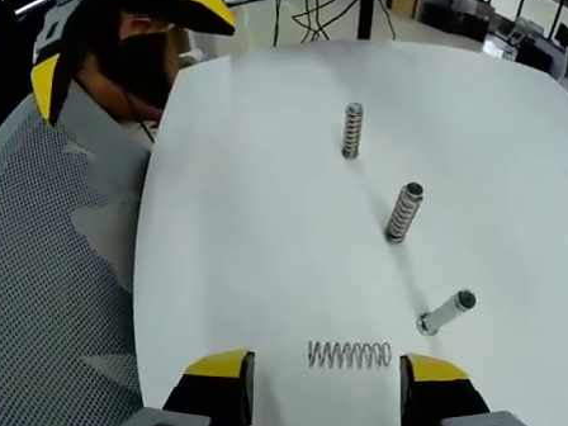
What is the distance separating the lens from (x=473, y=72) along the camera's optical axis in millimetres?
406

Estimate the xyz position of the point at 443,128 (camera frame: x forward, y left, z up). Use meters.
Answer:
(0.281, -0.192, 0.111)

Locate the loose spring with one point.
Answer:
[351, 354]

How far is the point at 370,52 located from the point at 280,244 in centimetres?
44.5

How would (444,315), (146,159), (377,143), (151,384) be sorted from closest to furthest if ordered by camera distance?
(444,315), (151,384), (377,143), (146,159)

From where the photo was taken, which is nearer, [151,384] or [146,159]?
[151,384]

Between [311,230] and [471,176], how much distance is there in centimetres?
18.1

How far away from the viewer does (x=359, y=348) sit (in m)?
0.152

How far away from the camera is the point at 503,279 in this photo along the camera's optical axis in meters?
0.162

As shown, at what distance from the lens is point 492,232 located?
0.189 metres

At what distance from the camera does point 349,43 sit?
47.5cm

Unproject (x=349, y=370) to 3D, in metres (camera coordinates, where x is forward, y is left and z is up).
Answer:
(0.145, -0.039, -0.099)

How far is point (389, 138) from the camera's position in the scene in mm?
271

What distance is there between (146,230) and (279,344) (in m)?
0.162

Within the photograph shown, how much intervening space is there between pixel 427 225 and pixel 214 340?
7.48 inches

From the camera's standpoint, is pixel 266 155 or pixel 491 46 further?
pixel 491 46

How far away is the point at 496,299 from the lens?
0.154 meters

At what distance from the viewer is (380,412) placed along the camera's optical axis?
12.4 centimetres
